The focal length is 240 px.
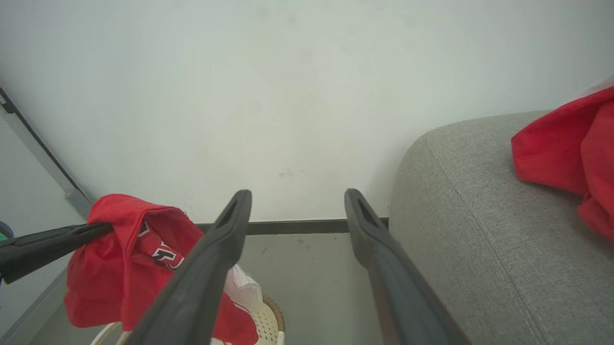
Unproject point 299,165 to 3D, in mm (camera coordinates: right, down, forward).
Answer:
(-22, -62, 560)

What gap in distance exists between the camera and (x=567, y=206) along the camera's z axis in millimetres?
191

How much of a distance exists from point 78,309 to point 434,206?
1.277ft

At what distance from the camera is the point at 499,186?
0.789ft

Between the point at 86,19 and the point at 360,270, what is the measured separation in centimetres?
78.3

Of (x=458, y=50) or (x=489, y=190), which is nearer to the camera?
(x=489, y=190)

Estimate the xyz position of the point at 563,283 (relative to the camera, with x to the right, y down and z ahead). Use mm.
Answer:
(182, 67, 156)

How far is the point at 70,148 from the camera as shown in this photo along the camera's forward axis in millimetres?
615

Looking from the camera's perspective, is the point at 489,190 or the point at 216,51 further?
the point at 216,51

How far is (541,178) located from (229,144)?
21.14 inches

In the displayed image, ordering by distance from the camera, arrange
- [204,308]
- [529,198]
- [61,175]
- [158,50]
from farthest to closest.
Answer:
[61,175]
[158,50]
[529,198]
[204,308]

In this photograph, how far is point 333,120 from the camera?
483mm

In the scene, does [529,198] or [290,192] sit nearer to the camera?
[529,198]

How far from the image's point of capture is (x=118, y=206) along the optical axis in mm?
228

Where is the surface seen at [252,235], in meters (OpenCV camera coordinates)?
(-0.172, 0.137, 0.719)

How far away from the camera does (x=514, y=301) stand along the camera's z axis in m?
0.169

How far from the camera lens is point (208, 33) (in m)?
0.416

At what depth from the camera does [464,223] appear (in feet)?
0.785

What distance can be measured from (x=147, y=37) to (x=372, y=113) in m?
0.458

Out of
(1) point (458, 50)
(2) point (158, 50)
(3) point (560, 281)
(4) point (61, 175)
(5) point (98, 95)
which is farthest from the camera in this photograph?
(4) point (61, 175)

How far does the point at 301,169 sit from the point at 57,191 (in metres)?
0.706

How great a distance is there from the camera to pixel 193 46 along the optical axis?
431mm

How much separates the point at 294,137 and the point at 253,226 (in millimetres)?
316
